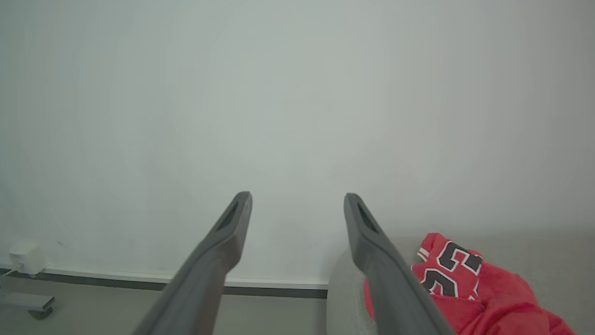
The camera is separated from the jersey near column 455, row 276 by 24 centimeters.
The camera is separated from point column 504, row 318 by 22 centimeters.
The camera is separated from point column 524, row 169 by 54 centimeters.
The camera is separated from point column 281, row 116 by 55 centimeters.
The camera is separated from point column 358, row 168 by 58 centimeters.
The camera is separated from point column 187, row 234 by 69 centimeters.
